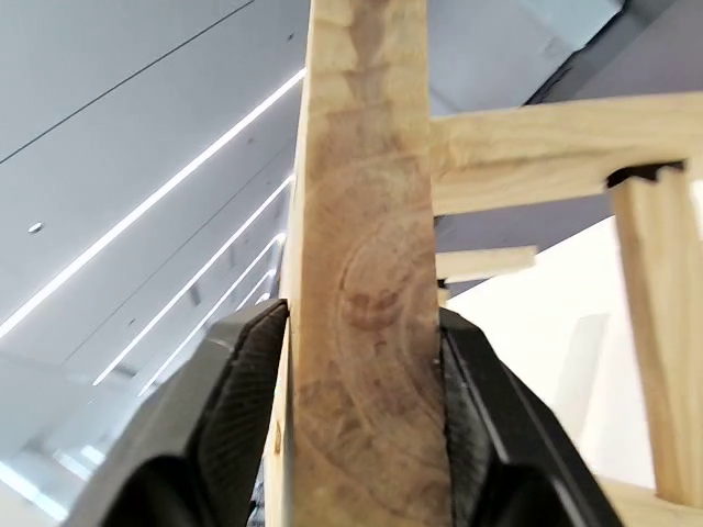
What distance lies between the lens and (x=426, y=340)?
8.2cm

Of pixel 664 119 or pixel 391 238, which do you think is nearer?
pixel 391 238

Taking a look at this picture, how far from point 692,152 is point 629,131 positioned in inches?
1.21

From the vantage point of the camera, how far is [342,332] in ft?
0.27

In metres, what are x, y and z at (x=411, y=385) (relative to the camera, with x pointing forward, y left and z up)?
(0.079, -0.014, -0.024)

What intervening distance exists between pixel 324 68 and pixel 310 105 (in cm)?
1.4

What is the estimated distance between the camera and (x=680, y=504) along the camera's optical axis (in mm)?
125

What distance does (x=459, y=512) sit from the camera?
68 millimetres

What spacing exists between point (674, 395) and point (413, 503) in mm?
121

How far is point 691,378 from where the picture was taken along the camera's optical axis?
12.3 centimetres

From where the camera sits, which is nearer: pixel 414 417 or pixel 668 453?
pixel 414 417

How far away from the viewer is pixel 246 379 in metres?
0.07

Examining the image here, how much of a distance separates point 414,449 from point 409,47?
0.374 feet

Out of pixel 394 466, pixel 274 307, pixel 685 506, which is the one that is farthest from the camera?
pixel 685 506

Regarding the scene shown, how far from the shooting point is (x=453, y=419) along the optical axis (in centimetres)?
7.3

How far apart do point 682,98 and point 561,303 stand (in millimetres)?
303

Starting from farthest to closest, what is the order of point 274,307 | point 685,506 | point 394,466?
1. point 685,506
2. point 274,307
3. point 394,466

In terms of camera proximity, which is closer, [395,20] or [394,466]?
[394,466]

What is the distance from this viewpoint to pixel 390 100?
0.10 m

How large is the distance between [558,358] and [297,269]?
1.150 ft

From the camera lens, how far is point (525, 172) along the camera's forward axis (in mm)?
133

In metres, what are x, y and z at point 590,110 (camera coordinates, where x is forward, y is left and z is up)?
(0.125, -0.090, 0.065)

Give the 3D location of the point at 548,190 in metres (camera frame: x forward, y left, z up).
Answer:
(0.148, -0.088, 0.041)
